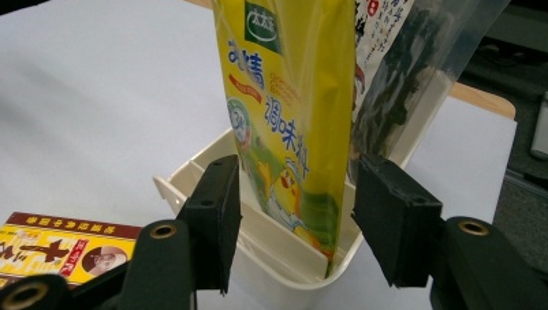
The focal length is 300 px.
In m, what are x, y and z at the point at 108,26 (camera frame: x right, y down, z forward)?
(-0.280, -0.218, 0.500)

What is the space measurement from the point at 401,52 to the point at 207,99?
0.262 m

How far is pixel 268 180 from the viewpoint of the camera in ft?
0.642

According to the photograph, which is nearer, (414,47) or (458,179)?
(414,47)

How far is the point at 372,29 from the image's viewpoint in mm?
196

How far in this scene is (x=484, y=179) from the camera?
30.7 cm

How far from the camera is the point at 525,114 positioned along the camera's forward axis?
1.429 meters

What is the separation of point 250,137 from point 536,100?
1884 millimetres

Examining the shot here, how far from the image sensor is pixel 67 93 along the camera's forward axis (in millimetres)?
379

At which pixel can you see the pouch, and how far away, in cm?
(291,130), 15.1 cm

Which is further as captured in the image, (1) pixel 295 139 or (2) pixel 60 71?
(2) pixel 60 71

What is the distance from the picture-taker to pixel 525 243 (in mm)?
989

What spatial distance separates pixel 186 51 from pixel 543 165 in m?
1.475

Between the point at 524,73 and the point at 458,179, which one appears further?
the point at 524,73

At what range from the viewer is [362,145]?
21.3cm

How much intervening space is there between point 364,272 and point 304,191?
131 millimetres

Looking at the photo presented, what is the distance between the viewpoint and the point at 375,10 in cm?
19.3

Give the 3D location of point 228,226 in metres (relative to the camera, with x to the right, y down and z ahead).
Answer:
(-0.012, 0.019, 0.081)
